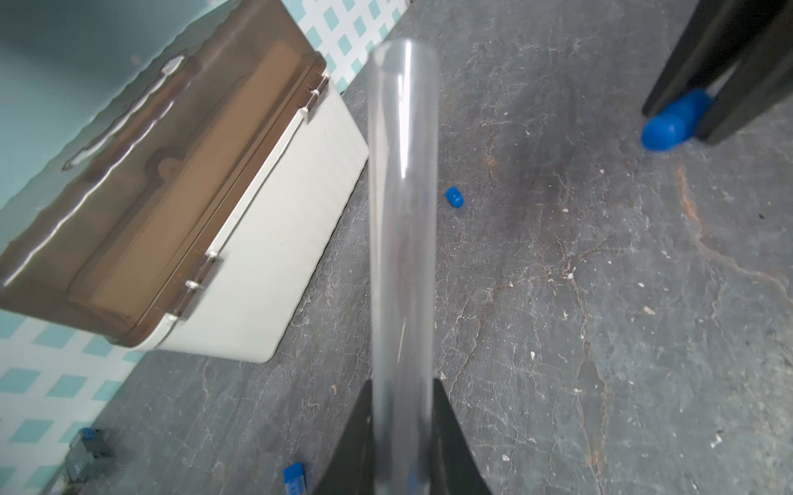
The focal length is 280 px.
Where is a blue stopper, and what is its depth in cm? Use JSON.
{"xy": [670, 128], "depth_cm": 11.1}
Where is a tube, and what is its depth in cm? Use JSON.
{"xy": [397, 465], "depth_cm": 6.7}
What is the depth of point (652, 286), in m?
0.21
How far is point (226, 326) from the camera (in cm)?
25.9
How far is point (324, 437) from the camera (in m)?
0.26
